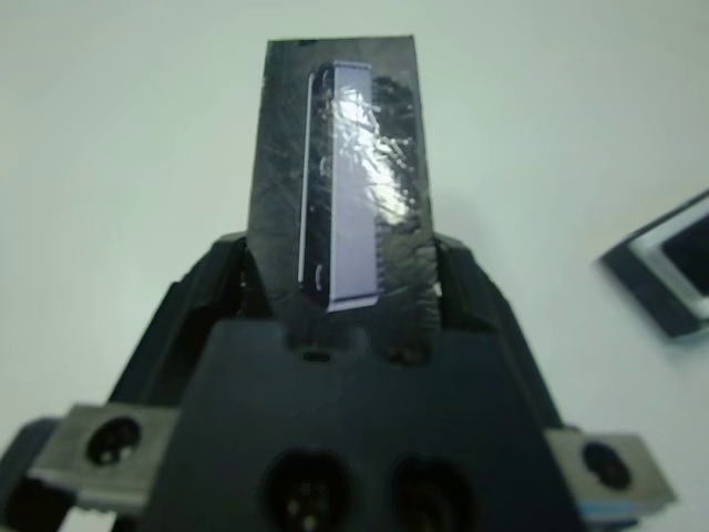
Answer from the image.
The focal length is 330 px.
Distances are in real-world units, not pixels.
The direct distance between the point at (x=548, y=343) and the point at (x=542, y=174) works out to 0.106 meters.
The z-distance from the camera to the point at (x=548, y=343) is 0.157 meters.
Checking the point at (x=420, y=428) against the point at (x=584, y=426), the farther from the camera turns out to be the point at (x=584, y=426).
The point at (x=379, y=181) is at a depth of 0.098 meters.
